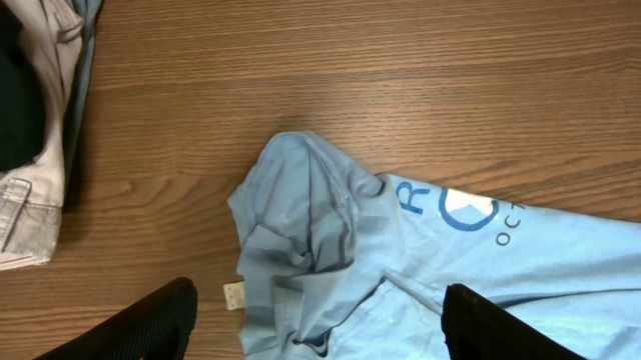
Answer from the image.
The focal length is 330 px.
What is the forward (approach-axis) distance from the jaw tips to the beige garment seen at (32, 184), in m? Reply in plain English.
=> The remaining forward travel before the fingers are even with the beige garment seen at (32, 184) is 0.149m.
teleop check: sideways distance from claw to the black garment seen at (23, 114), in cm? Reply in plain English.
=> Taken left-right from the claw, the black garment seen at (23, 114) is located 20.5cm to the left.
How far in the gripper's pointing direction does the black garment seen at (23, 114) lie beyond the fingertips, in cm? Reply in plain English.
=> The forward offset of the black garment seen at (23, 114) from the gripper's fingertips along the approach axis is 14.8cm.
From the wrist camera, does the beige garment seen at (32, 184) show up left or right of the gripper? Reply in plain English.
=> Measured against the claw, the beige garment seen at (32, 184) lies left.
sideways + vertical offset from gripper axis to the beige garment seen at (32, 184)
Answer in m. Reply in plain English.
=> The alignment correction needed for the beige garment seen at (32, 184) in the gripper's frame is 0.221m to the left and 0.039m down.
